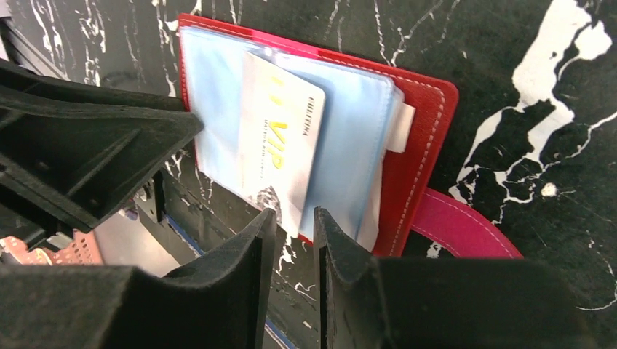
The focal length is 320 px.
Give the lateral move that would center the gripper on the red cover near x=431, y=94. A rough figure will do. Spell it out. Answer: Five centimetres to the right
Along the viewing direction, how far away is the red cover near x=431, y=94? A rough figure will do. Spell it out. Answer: Eleven centimetres
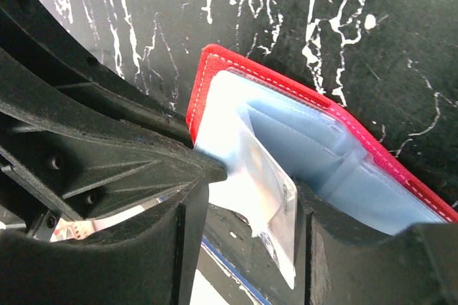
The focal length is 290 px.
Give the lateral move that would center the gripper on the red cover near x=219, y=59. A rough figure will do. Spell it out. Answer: One centimetre to the left
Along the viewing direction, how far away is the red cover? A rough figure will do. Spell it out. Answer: Twelve centimetres
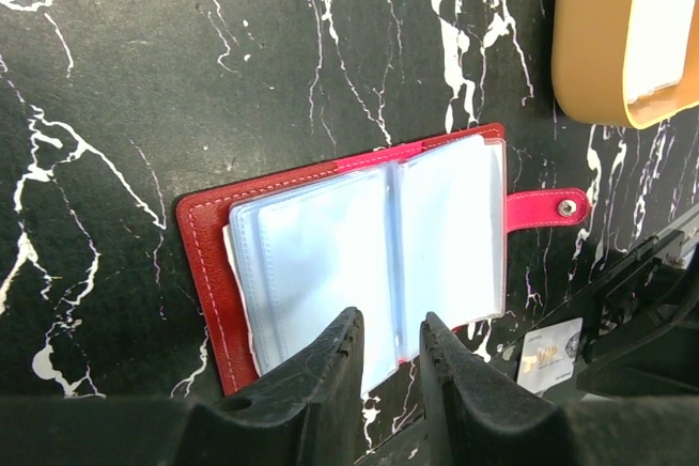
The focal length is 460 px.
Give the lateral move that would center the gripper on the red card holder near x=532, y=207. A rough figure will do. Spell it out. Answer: Eight centimetres to the right
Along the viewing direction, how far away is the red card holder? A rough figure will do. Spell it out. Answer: Twenty-six centimetres
